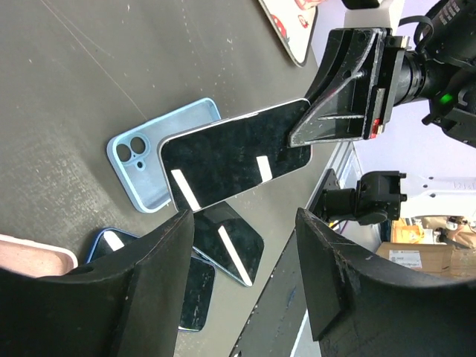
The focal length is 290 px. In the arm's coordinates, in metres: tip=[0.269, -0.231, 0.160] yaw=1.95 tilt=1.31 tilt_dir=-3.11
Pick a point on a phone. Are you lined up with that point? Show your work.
Phone: pixel (212, 163)
Spot straight below the gripper: (111, 231)
Error right in the picture ≈ 0.043 m
Error up in the picture ≈ 0.055 m
Picture right, in the arm's axes = (cos(yaw), sin(yaw)) = (cos(1.95), sin(1.95)) = (-0.370, 0.929)
Picture up, in the arm's axes = (-sin(yaw), cos(yaw)) = (-0.929, -0.370)
Move = error right × picture right + error up × picture up = 0.043 × (-0.370, 0.929) + 0.055 × (-0.929, -0.370) = (-0.067, 0.020) m
New position = tip + move = (0.269, -0.231) + (-0.067, 0.020) = (0.202, -0.211) m
Length of the move = √((-0.067)² + 0.020²) = 0.070 m
Lined up (within 0.02 m)? 0.070 ≥ 0.02, so no
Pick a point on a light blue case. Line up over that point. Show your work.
Light blue case: pixel (141, 175)
Spot straight below the gripper: (111, 231)
Error right in the picture ≈ 0.026 m
Error up in the picture ≈ 0.054 m
Picture right, in the arm's axes = (cos(yaw), sin(yaw)) = (cos(1.95), sin(1.95)) = (-0.370, 0.929)
Picture up, in the arm's axes = (-sin(yaw), cos(yaw)) = (-0.929, -0.370)
Move = error right × picture right + error up × picture up = 0.026 × (-0.370, 0.929) + 0.054 × (-0.929, -0.370) = (-0.060, 0.004) m
New position = tip + move = (0.269, -0.231) + (-0.060, 0.004) = (0.209, -0.227) m
Length of the move = √((-0.060)² + 0.004²) = 0.060 m
Lined up already (within 0.02 m)? 0.060 ≥ 0.02, so no
